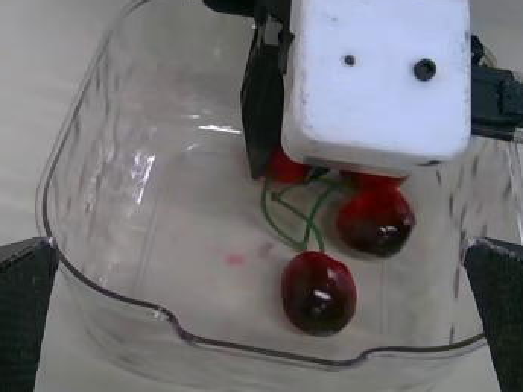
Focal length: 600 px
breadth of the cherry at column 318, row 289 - 1in
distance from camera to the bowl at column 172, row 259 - 10in
